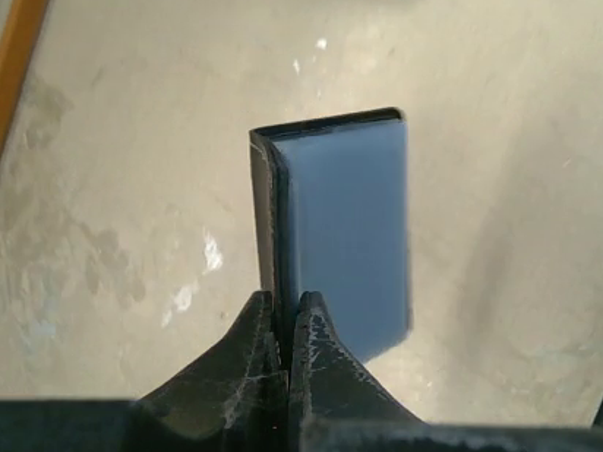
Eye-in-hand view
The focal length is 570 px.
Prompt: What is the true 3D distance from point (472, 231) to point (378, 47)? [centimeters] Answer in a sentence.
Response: The distance separating point (472, 231) and point (378, 47) is roughly 13.0cm.

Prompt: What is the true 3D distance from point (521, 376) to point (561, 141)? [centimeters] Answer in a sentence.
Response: The distance separating point (521, 376) and point (561, 141) is roughly 13.7cm.

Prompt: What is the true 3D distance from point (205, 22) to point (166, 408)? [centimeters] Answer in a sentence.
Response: The distance separating point (205, 22) and point (166, 408) is roughly 36.6cm.

